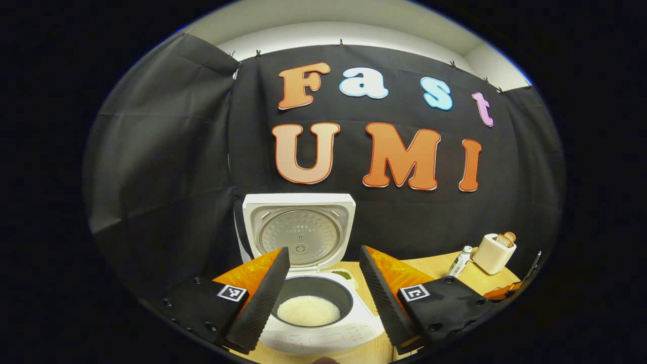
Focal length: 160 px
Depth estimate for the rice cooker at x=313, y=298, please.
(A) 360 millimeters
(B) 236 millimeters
A
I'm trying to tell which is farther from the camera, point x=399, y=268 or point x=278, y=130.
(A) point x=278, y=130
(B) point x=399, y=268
A
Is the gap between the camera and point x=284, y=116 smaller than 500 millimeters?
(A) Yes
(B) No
B
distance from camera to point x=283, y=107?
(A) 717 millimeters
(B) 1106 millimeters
A
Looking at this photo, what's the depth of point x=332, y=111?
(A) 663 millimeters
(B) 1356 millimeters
A
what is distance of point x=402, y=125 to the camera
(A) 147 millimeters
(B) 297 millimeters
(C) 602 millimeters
C
